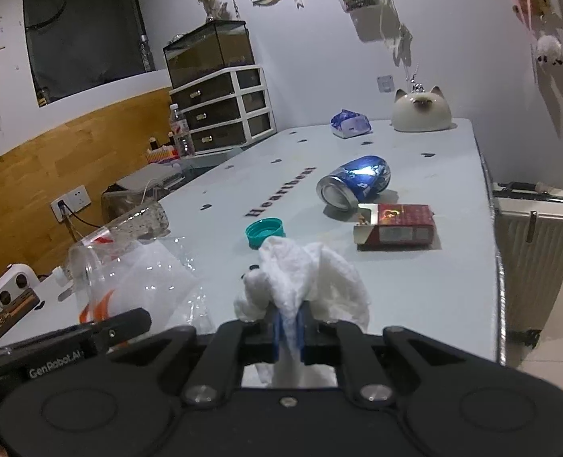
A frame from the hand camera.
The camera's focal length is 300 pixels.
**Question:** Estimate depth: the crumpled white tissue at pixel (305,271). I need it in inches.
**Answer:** 5.2 in.

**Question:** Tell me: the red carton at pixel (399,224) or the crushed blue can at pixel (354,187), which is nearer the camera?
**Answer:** The red carton.

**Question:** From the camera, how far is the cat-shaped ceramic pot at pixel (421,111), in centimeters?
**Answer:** 68.0 cm.

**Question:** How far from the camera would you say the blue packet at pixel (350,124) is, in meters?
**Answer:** 0.781 m.

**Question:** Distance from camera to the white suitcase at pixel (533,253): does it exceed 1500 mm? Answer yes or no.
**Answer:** No.

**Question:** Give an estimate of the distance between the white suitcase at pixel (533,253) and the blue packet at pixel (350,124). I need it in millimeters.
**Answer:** 671 mm.

